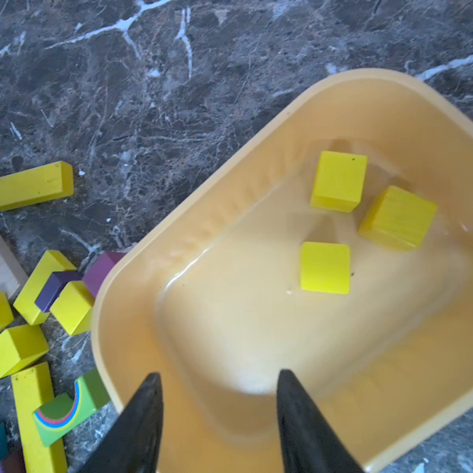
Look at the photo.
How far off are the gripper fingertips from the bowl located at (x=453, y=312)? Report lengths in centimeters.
16.6 cm

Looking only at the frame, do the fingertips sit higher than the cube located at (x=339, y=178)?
no

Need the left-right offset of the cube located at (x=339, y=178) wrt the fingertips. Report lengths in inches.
3.1 in to the right

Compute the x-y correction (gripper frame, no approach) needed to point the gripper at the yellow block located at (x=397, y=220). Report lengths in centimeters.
11.0 cm to the right, 2.1 cm up

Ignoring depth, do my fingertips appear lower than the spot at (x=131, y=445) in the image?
no

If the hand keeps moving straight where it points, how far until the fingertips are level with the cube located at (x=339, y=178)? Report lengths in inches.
4.4 in

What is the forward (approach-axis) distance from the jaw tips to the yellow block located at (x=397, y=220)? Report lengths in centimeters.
9.0 cm

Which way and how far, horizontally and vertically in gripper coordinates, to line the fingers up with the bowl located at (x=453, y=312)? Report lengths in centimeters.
14.8 cm to the right, 2.9 cm down

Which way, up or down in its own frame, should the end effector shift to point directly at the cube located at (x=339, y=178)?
up

